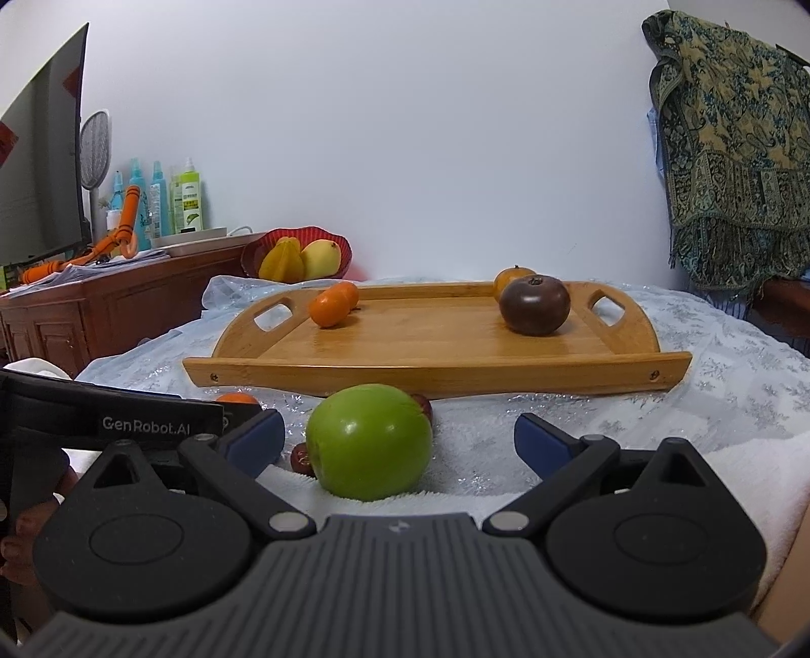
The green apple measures 2.2 in across.
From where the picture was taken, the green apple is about 5.9 in away.
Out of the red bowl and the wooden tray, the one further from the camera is the red bowl.
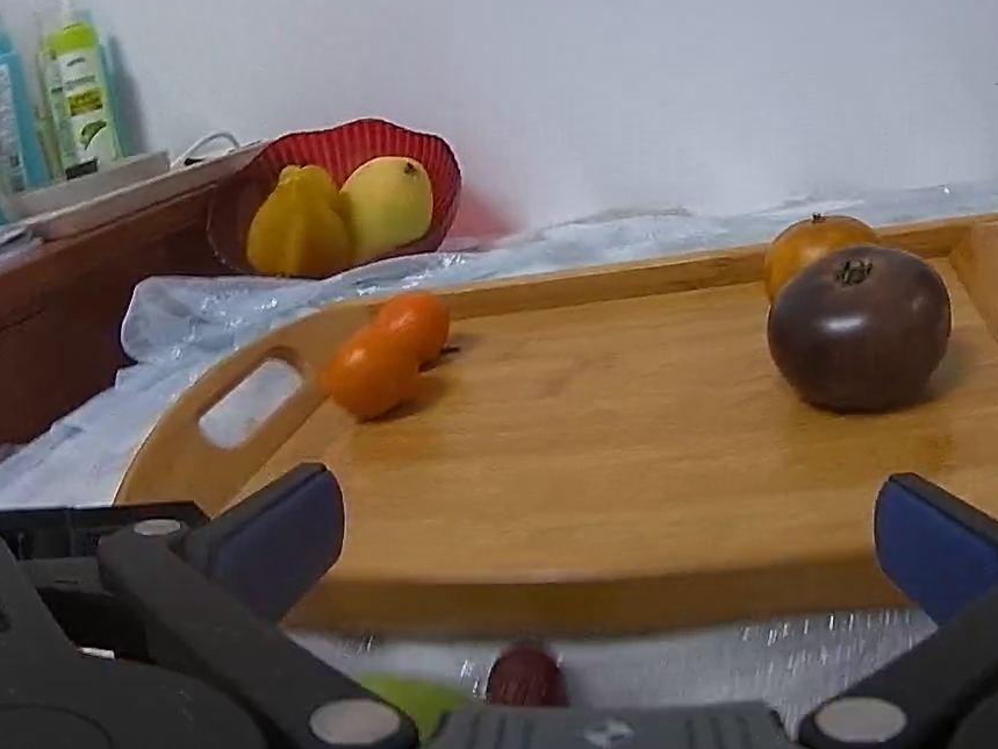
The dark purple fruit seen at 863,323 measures 2.5 in across.
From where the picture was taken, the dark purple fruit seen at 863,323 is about 10.8 in away.
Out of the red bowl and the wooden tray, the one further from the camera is the red bowl.
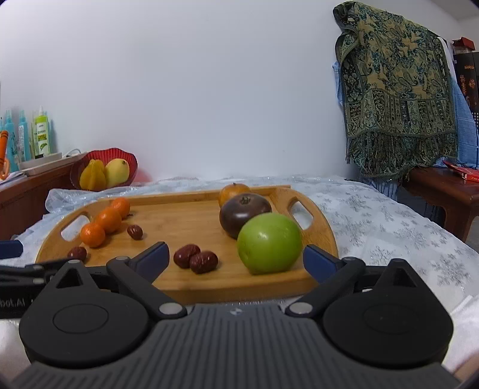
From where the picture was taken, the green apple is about 7.0 in away.
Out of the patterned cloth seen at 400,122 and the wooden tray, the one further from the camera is the patterned cloth.
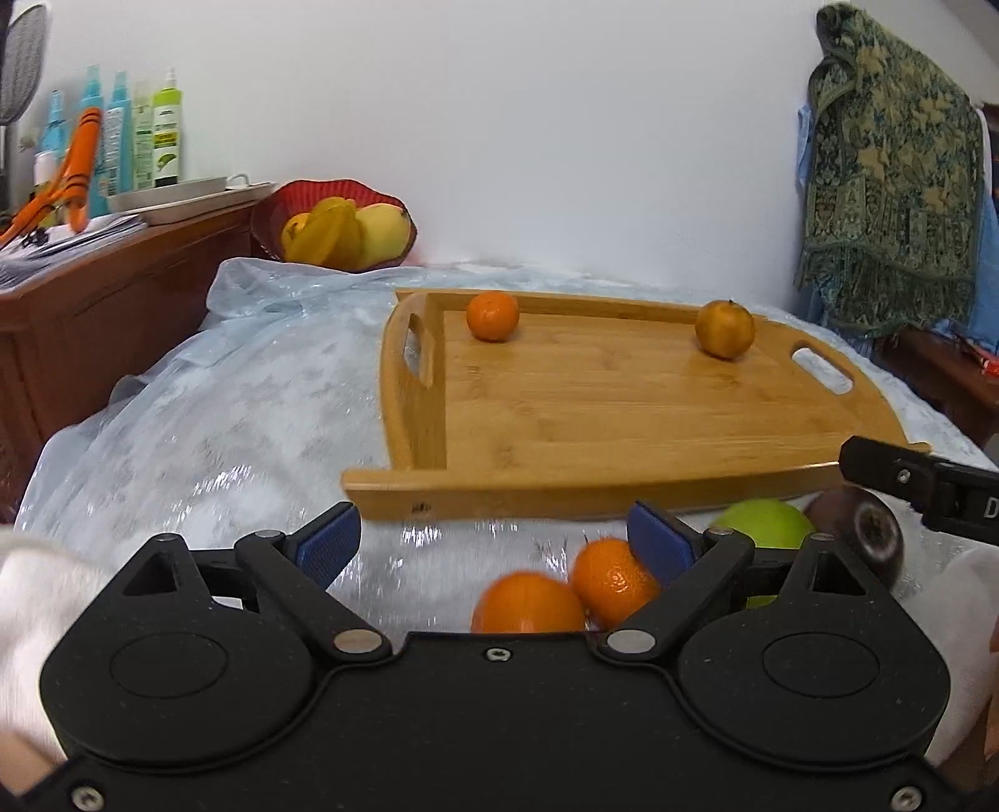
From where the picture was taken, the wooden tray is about 11.0 in away.
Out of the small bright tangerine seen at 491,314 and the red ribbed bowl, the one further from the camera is the red ribbed bowl.
